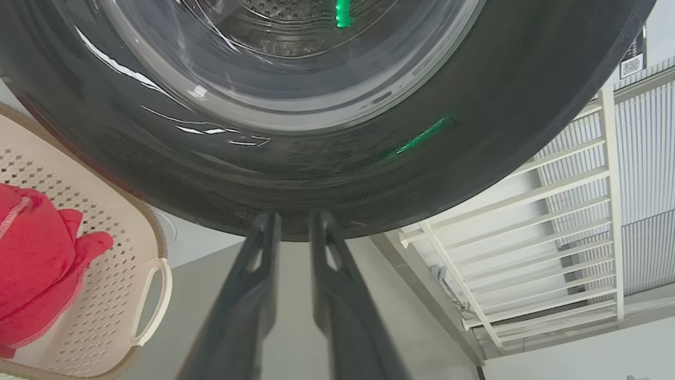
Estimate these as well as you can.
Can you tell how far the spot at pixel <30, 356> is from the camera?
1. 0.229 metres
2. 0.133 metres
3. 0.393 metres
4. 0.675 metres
3
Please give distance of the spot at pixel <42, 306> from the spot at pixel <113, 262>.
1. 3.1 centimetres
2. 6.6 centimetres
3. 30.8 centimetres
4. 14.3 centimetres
4
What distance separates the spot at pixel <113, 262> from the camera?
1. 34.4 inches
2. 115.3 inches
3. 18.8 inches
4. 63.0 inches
3
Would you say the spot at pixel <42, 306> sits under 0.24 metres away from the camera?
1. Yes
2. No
2
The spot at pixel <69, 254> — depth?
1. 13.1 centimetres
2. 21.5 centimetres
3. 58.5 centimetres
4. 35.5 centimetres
4
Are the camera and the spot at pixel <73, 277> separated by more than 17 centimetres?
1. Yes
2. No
1
